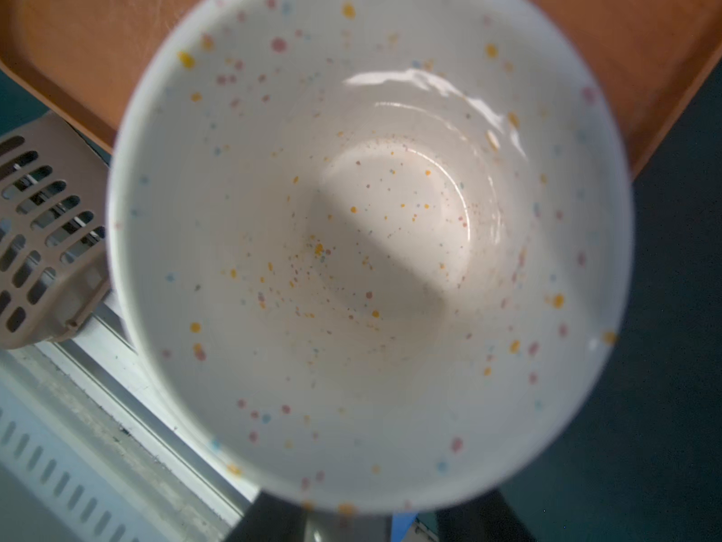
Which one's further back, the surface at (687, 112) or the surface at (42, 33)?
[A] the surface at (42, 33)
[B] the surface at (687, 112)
A
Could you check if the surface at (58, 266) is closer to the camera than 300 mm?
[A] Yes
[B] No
A
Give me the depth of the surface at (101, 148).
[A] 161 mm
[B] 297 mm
A
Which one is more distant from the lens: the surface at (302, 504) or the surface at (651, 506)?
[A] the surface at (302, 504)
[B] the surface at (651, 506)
B
